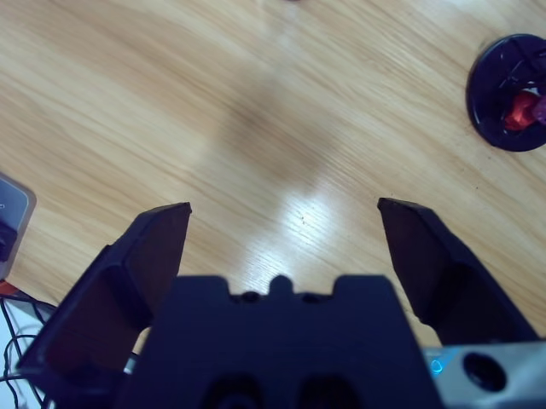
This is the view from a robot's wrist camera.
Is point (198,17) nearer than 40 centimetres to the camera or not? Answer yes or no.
Yes.
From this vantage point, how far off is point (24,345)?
Approximately 28.5 centimetres.
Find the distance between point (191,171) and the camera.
It's about 25.4 centimetres away.
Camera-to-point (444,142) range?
I'd say 25.1 centimetres.
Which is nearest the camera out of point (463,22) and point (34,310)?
Going with point (463,22).
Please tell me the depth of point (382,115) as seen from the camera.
24.6 centimetres, roughly.
